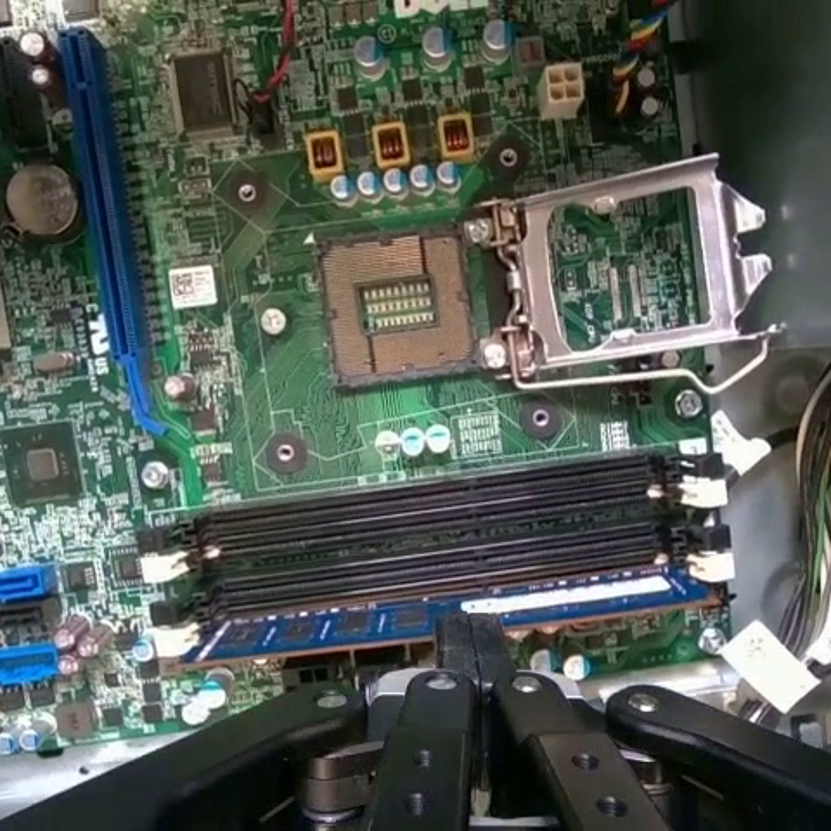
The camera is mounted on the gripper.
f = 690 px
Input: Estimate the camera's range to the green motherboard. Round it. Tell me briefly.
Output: About 20 cm from the camera.
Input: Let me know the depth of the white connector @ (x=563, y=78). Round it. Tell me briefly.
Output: 18 cm or so.
